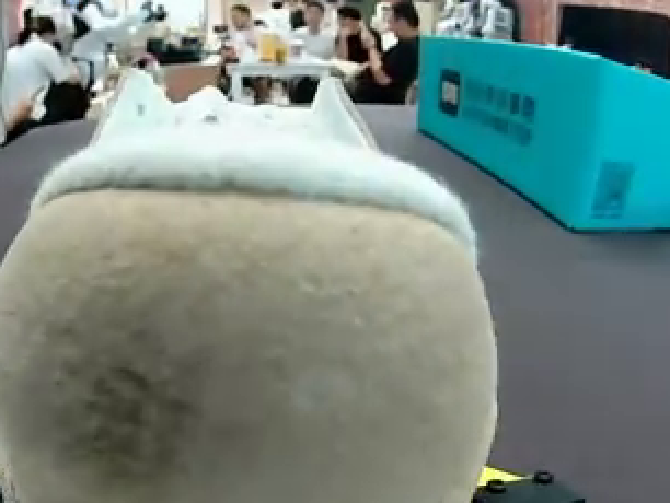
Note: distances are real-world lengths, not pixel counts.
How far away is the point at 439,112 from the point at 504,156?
167 millimetres

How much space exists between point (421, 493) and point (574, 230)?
0.352 m

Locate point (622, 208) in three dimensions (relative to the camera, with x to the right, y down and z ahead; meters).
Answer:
(0.254, -0.041, 0.346)

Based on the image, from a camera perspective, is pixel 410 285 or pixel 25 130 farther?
pixel 25 130

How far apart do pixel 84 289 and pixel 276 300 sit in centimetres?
2.1

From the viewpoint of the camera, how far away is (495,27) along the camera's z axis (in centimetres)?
416.1

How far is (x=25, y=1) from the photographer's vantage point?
3123mm

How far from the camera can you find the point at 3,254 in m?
0.267

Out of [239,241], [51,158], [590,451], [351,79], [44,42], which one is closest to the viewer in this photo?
[239,241]

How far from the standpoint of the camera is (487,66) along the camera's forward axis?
0.446 meters

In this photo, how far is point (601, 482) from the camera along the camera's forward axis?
0.137 metres

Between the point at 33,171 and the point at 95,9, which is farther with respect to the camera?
the point at 95,9

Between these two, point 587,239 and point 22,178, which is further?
point 22,178

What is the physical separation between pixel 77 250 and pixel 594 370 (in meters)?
0.224

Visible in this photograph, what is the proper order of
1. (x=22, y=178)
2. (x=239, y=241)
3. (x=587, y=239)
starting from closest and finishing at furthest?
(x=239, y=241)
(x=587, y=239)
(x=22, y=178)

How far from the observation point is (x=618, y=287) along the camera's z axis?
0.880 feet

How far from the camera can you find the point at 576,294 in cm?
25.8

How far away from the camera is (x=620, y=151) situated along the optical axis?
0.320 metres

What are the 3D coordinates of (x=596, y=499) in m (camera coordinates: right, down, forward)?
(0.099, 0.085, 0.130)

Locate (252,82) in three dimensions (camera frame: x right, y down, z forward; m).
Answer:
(-0.481, -1.069, 2.723)

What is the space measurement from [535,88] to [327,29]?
11.795ft

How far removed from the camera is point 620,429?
0.525 feet

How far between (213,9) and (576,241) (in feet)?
21.109
